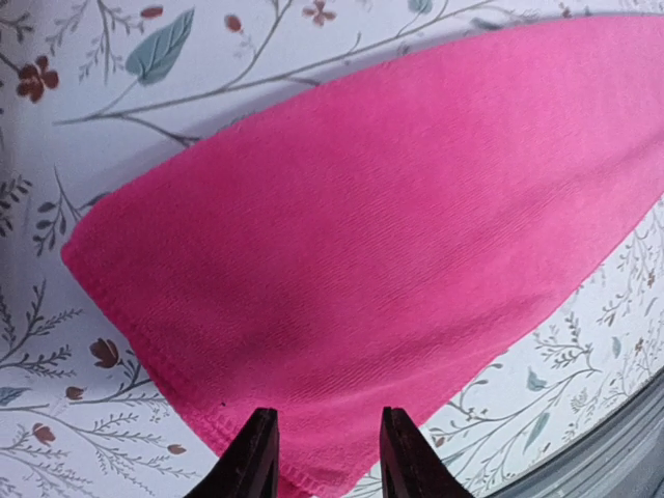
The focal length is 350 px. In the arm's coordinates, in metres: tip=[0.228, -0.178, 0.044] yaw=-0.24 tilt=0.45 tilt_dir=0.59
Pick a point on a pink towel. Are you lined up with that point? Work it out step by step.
Pink towel: at (328, 264)
Going straight down, the gripper lands at: (301, 372)
Gap right in the picture ≈ 0.011 m
Gap up in the picture ≈ 0.041 m
Picture right, in the arm's axes = (cos(yaw), sin(yaw)) = (cos(-0.24), sin(-0.24)) = (0.971, -0.238)
Picture up, in the arm's axes = (-sin(yaw), cos(yaw)) = (0.238, 0.971)
Move = gap right * picture right + gap up * picture up = 0.011 * (0.971, -0.238) + 0.041 * (0.238, 0.971) = (0.020, 0.037) m
New position = tip + move = (0.228, -0.178) + (0.020, 0.037) = (0.248, -0.141) m
Distance to move = sqrt(0.020^2 + 0.037^2) = 0.042 m
Lined up (within 0.02 m)? 0.042 >= 0.02, so no
